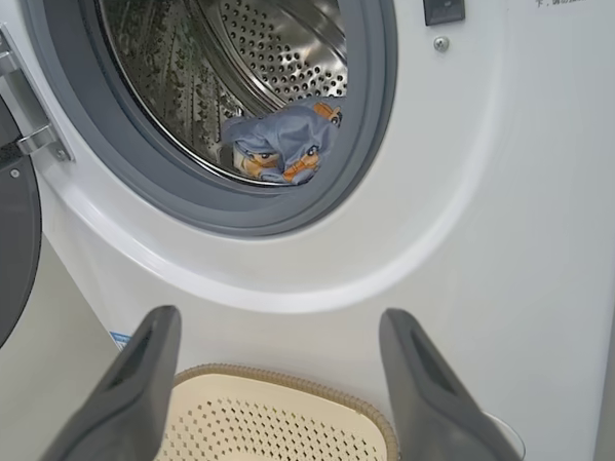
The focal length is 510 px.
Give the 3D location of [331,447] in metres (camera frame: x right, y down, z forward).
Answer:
(0.023, 0.212, 0.494)

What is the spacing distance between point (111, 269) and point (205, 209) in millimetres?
170

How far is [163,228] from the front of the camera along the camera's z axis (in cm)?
50.0

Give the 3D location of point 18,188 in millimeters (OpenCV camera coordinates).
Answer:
(-278, -41, 464)

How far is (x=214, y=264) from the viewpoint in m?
0.498

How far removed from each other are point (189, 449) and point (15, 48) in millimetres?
444

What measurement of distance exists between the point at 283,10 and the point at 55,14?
0.313m

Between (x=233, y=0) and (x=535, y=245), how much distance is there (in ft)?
1.684

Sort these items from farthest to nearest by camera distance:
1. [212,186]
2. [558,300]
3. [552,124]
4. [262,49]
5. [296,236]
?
[262,49] > [212,186] > [296,236] > [558,300] > [552,124]

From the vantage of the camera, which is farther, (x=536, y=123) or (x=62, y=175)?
(x=62, y=175)

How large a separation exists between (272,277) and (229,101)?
0.332 m

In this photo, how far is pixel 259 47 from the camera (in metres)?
0.682

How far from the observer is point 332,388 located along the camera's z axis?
1.610 ft

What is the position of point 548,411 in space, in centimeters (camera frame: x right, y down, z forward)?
(18.1, 13.7, 39.3)

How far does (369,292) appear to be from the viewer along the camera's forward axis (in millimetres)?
408

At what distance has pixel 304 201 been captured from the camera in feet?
1.329

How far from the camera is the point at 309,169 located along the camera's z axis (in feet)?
1.582

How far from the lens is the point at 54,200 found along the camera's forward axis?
526 millimetres

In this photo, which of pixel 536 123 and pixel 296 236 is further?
pixel 296 236

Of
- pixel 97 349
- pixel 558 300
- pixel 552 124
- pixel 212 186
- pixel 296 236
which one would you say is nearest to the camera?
pixel 552 124

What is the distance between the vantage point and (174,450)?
1.752 feet

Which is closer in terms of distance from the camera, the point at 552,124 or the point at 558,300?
the point at 552,124

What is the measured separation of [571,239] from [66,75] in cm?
41.2
